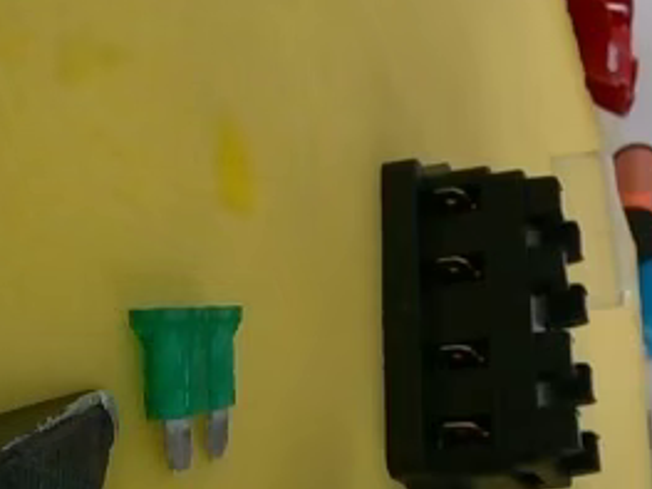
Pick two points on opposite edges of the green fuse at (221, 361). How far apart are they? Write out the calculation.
Real span ≈ 1.9 cm
Opposite edges: (221, 306), (221, 455)
Span in pixels = 455 - 306 = 149 px
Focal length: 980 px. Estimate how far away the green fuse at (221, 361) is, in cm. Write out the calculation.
Distance = focal length · real span / span in pixels = 980 · 1.9 / 149 = 12.5 cm
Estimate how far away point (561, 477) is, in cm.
19.6
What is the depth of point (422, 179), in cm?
20.9
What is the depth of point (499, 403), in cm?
18.8
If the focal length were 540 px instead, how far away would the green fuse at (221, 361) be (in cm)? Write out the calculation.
Distance = focal length · real span / span in pixels = 540 · 1.9 / 149 = 6.9 cm
